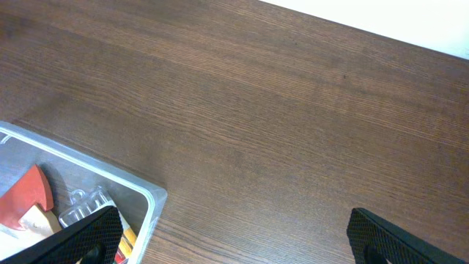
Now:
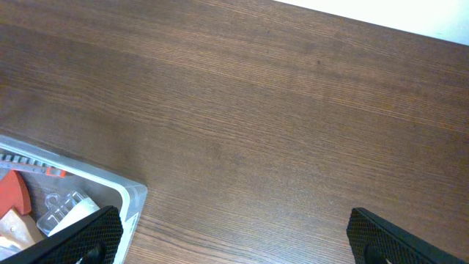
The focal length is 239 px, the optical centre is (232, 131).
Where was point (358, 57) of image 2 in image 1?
[385, 74]
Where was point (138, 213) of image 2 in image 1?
[157, 217]
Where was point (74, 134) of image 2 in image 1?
[98, 134]
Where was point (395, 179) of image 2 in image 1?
[416, 199]
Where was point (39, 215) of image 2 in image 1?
[60, 212]
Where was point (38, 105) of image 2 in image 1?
[65, 103]
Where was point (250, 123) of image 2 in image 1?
[272, 134]
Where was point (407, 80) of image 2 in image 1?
[434, 99]
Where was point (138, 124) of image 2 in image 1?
[162, 128]
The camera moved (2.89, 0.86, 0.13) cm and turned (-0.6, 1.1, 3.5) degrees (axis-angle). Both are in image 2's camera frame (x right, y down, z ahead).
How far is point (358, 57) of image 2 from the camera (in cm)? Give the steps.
Same point in image 1: (385, 74)
Lens distortion: small
With the camera's turn undone = (385, 74) rotated by (0.6, -1.1, -3.5) degrees = (375, 63)
Shift in x = 375 - 358 = 17 px
Pixels from centre = 375 - 232 = 143 px
Depth = (focal length × move right - pixels from centre × move ahead) / shift = (239 × 2.89 - 143 × 0.13) / 17 = (690.71 - 18.59) / 17 = 672.12 / 17 = 39.5 cm
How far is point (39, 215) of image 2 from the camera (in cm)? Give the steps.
Same point in image 1: (60, 212)
Lens distortion: small
With the camera's turn undone = (60, 212) rotated by (0.6, -1.1, -3.5) degrees = (59, 221)
Shift in x = 59 - 39 = 20 px
Pixels from centre = 59 - 232 = -173 px
Depth = (focal length × move right - pixels from centre × move ahead) / shift = (239 × 2.89 - (-173) × 0.13) / 20 = (690.71 - (-22.49)) / 20 = 713.2 / 20 = 35.7 cm
